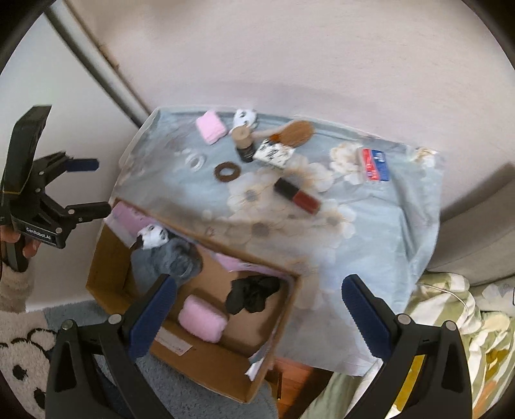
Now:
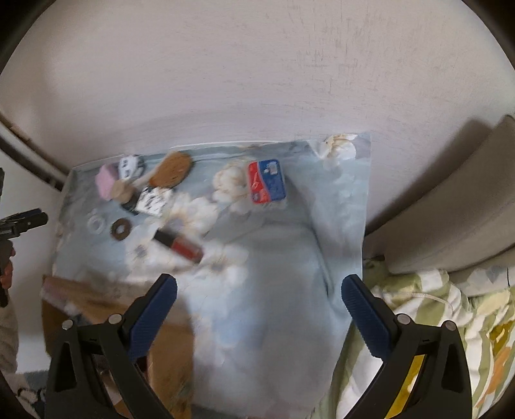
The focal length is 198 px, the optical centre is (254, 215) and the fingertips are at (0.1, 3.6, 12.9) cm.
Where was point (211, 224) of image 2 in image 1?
[328, 186]
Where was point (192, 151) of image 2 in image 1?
[316, 124]
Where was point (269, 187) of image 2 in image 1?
[379, 170]
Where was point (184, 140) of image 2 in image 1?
[308, 112]
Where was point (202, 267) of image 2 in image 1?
[319, 219]
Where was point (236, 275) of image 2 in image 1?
[346, 230]
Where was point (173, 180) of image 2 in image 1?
[299, 141]
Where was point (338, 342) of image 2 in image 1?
[406, 302]
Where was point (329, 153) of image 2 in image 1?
[417, 159]
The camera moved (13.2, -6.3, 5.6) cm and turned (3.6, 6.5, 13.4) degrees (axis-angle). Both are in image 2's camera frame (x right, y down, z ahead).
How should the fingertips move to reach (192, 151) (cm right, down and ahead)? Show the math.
Match in image 1: (316, 124)
Lens distortion: too large to triangulate
Estimated depth ≈ 29.2 cm
Right of the camera ≈ -9.9 cm
Down from the camera ≈ -10.1 cm
From the fingertips = (right, down, depth) − fingertips = (-9.9, -10.1, 29.2) − (0.1, 3.6, 12.9) = (-10.0, -13.7, 16.3) cm
If I closed now, would that point be between the fingertips? no
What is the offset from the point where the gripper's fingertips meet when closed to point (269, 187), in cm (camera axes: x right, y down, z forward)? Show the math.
Match in image 1: (379, 170)
Lens distortion: too large to triangulate
Estimated depth ≈ 24.7 cm
Right of the camera = (x − centre x) × depth / focal length = (269 − 254) × 24.7 / 198 = 1.9 cm
Down from the camera = (y − centre y) × depth / focal length = (187 − 215) × 24.7 / 198 = -3.5 cm
From the fingertips = (right, down, depth) − fingertips = (1.9, -3.5, 24.7) − (0.1, 3.6, 12.9) = (1.8, -7.1, 11.8) cm
If I closed now, would that point be between the fingertips? no
